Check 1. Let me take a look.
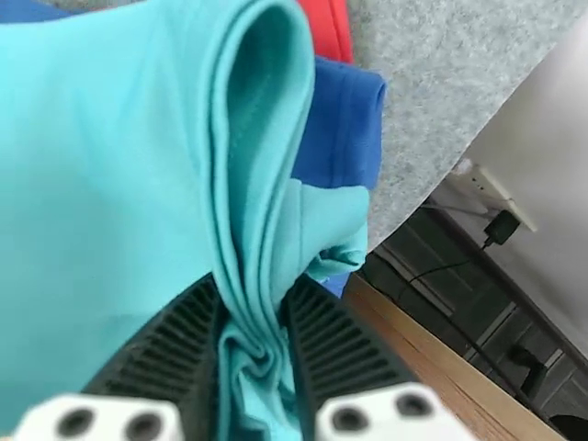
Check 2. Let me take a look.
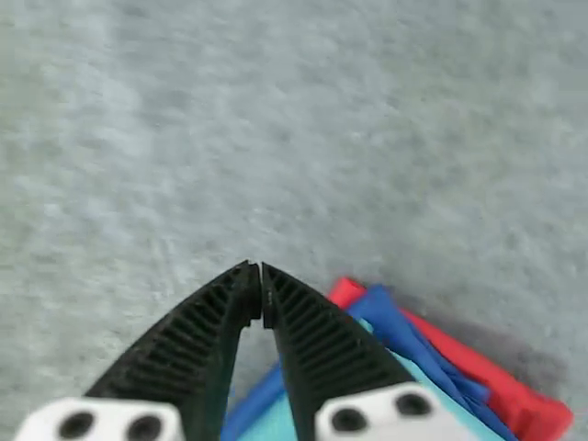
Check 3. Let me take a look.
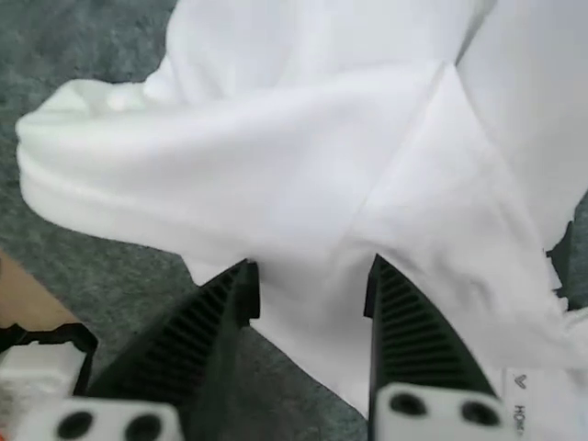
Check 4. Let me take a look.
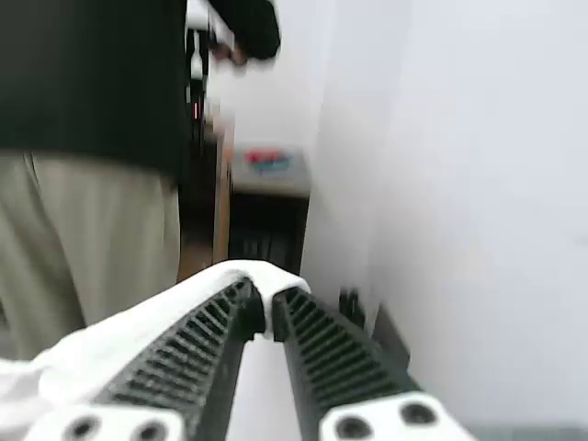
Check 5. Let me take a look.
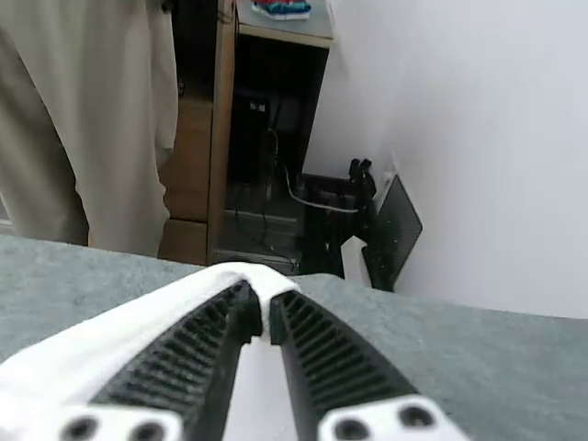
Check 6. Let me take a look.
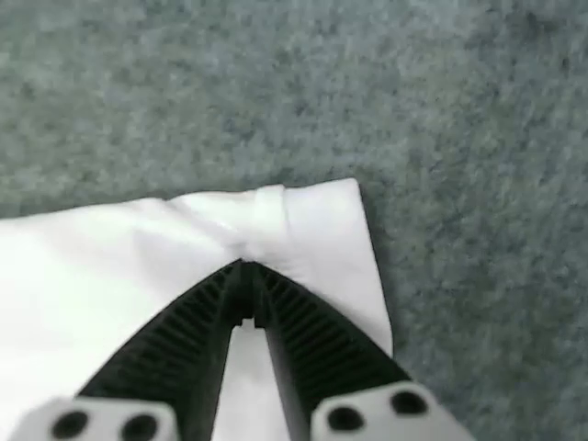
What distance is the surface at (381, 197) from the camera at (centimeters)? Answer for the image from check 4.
Approx. 110.7 cm.
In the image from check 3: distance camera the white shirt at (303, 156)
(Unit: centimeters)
Approx. 13.5 cm.
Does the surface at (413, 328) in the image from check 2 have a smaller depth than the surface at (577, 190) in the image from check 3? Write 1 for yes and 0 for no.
0
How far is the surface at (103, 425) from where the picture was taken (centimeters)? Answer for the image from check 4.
Approx. 7.1 cm.
